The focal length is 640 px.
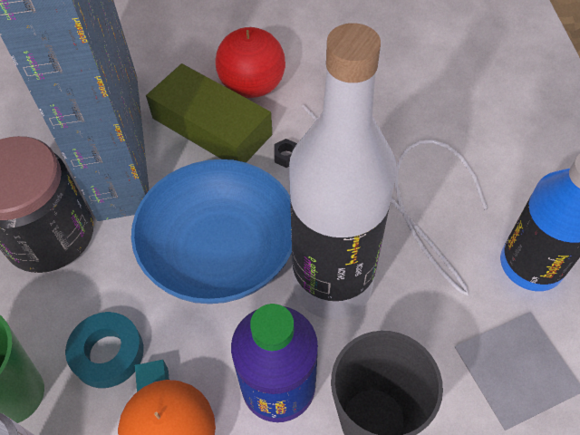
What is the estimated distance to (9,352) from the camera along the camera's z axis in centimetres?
46.9

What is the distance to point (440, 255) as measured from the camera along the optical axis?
2.026 feet

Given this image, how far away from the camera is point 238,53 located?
2.227 ft

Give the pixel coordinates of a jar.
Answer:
(27, 203)

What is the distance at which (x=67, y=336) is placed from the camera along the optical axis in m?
0.584

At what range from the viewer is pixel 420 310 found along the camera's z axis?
0.591 meters

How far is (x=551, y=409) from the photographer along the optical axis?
541mm

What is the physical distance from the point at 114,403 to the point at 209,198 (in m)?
0.217

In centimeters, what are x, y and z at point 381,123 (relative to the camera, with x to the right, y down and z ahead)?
(10.3, -10.5, 71.2)

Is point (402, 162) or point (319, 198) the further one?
point (402, 162)

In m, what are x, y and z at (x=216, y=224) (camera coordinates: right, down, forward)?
(-0.074, 0.007, 0.641)

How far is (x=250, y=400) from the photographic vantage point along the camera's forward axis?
1.670 feet

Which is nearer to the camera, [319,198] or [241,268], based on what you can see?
[319,198]

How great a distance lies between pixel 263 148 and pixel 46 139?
0.240 metres

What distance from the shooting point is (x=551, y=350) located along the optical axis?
1.856 feet

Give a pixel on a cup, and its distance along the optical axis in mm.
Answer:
(385, 385), 537 mm

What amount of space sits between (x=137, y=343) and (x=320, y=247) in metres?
0.196

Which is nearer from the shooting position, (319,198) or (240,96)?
(319,198)

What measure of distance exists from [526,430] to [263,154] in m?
0.372
